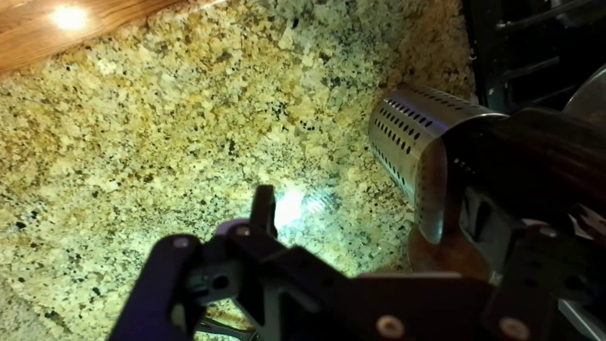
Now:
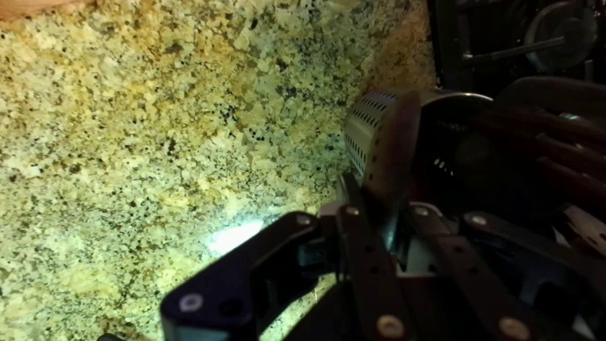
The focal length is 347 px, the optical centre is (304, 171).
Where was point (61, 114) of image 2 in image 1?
[130, 131]
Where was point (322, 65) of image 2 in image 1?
[362, 52]
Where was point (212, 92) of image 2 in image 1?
[263, 92]
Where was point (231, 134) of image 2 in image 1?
[284, 128]
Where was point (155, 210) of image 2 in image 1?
[223, 204]
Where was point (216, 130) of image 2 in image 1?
[270, 126]
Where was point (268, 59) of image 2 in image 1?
[311, 54]
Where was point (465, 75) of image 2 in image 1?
[498, 44]
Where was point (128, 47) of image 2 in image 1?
[182, 62]
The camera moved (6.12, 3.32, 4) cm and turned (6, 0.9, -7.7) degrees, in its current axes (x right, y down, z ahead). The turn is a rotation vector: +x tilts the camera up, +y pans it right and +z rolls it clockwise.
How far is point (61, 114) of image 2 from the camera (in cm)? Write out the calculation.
Match in image 1: (130, 131)
Lens distortion: small
Without the rotation = (130, 131) rotated by (-6, -0.9, 7.7) degrees = (129, 144)
Parallax in x = 129 - 61 = 68 px
Pixels from centre = 129 - 304 = -175 px
Depth = (focal length * move right - pixels from centre * move ahead) / parallax = (347 * 6.12 - (-175) * 4) / 68 = (2123.64 - (-700)) / 68 = 2823.64 / 68 = 41.5 cm
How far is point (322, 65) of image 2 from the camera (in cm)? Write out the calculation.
Match in image 1: (362, 52)
Lens distortion: small
Without the rotation = (362, 52) rotated by (-6, -0.9, 7.7) degrees = (367, 100)
Parallax in x = 367 - 322 = 45 px
Pixels from centre = 367 - 304 = 63 px
Depth = (focal length * move right - pixels from centre * move ahead) / parallax = (347 * 6.12 - 63 * 4) / 45 = (2123.64 - 252) / 45 = 1871.64 / 45 = 41.6 cm
